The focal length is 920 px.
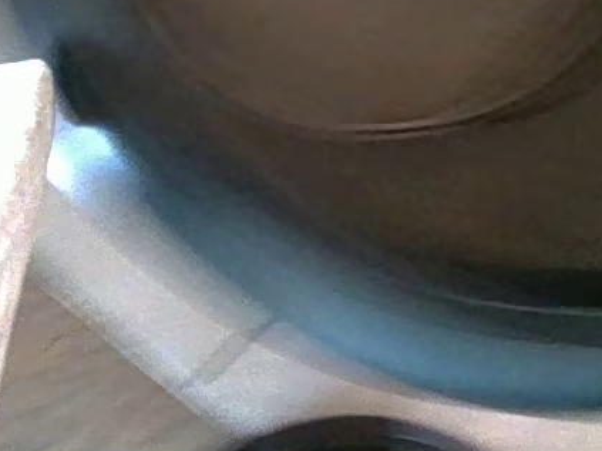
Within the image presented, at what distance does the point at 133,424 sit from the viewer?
19.40 inches

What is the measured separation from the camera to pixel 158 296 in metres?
0.472

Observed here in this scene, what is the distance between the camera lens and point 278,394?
0.489 meters

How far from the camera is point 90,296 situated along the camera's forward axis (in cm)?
47.2

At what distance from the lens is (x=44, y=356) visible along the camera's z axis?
48.0 centimetres
